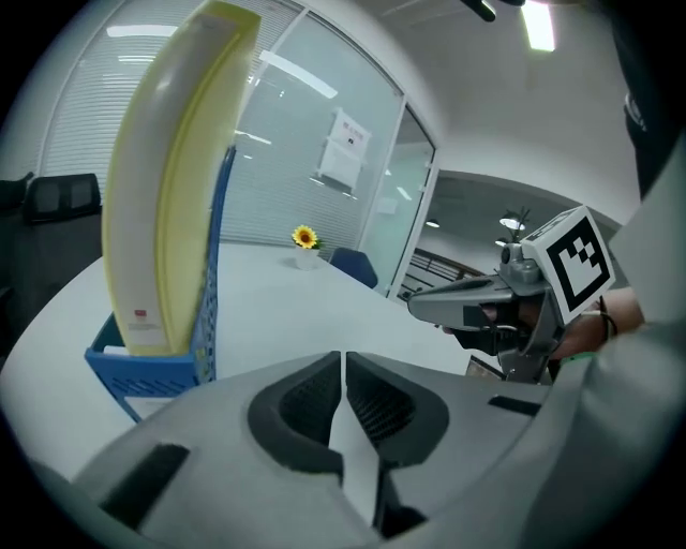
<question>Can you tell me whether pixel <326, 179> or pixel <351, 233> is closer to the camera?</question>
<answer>Pixel <326, 179> is in front.</answer>
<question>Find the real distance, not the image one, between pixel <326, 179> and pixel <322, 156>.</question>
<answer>Approximately 6.0 in.</answer>
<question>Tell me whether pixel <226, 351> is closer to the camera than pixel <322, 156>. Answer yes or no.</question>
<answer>Yes</answer>
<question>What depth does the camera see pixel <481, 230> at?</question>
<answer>Estimated at 120.4 in.</answer>
